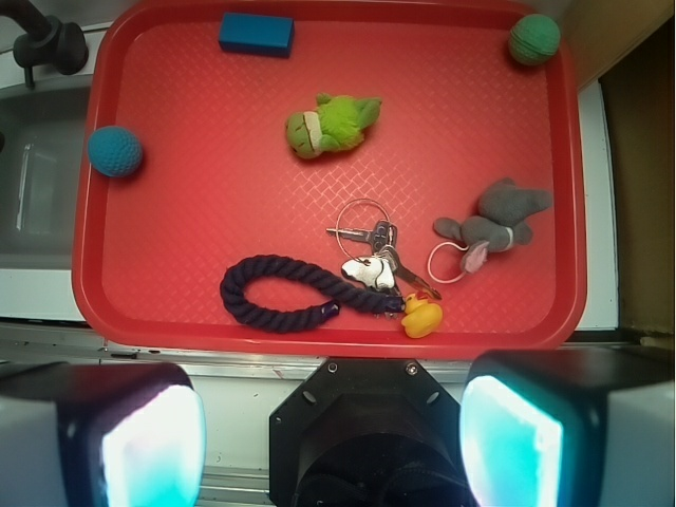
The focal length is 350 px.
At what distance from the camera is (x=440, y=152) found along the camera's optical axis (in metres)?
0.297

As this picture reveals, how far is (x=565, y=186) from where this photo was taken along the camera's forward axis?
11.09 inches

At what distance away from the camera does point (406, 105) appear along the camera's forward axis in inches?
11.86

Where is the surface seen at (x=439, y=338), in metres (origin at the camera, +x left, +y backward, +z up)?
(-0.095, -0.277, -0.064)

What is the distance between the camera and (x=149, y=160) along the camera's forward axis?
302 mm

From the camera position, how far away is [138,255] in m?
0.296

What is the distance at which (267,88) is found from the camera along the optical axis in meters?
0.305

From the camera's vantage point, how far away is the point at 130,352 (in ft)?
0.972

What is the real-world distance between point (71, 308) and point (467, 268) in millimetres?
346

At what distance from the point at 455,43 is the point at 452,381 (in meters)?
0.299

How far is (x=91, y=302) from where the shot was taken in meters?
0.285

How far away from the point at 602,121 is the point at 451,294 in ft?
0.734

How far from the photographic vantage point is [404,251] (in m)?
0.290

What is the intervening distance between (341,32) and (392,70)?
5.9 centimetres

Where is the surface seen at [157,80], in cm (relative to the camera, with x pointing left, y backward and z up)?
(14.9, -30.6, 16.2)

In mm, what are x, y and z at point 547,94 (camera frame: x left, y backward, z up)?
(-205, -299, 149)

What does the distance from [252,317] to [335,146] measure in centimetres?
15.1

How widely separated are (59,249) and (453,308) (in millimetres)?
359
